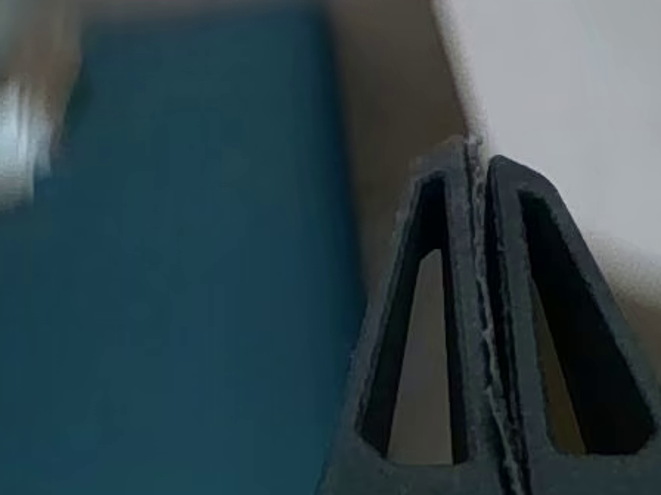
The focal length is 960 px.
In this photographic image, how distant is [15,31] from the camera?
3.758 ft

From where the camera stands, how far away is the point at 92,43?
4.384 feet

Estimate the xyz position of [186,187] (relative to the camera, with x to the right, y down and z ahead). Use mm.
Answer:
(-152, -63, 1018)

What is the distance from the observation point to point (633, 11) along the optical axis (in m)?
0.65

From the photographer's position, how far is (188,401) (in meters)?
0.77

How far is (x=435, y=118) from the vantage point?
168.1 centimetres

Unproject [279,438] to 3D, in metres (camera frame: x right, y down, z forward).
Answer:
(-0.039, 0.144, 0.735)

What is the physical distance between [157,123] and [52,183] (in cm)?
15.0

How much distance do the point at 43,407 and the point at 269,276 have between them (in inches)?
8.89

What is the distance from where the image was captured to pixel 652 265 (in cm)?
42.6

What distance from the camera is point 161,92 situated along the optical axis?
47.22 inches

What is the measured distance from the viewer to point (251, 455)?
2.360 ft

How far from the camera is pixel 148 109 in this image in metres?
1.17

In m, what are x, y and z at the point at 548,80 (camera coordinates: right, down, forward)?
(0.130, -0.101, 0.569)

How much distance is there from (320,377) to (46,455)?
215 millimetres
